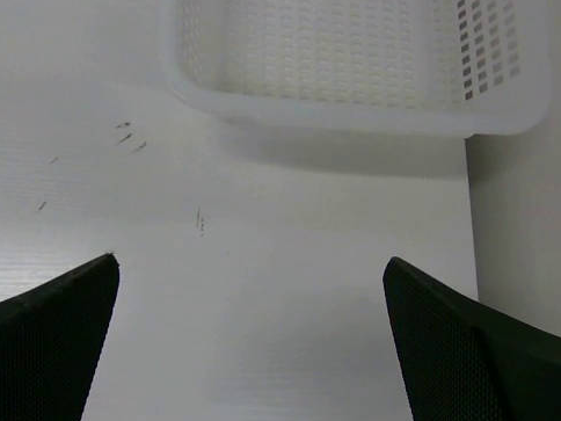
Input: Give me the range from the camera to point column 13, row 254. Answer in centimetres. Digits only.
Output: 32.2
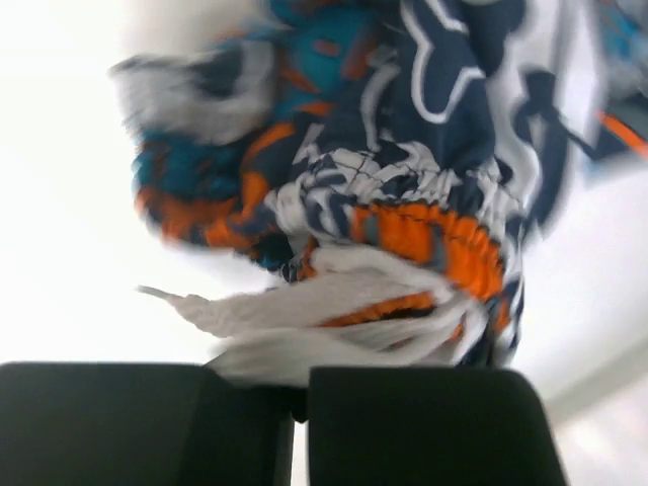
Input: Give me the range from the camera to point column 562, row 291. Answer in centimetres. Digits only.
Output: 35.4
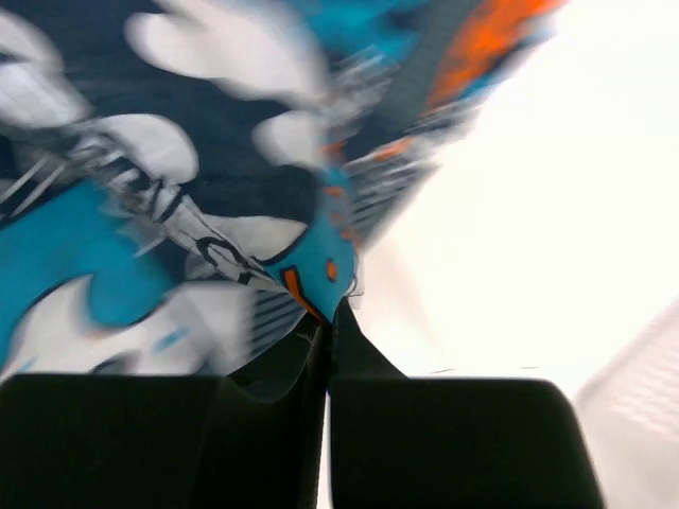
Input: Give me the range from the camera to point column 203, row 227. Answer in centimetres. Digits only.
Output: 19.4
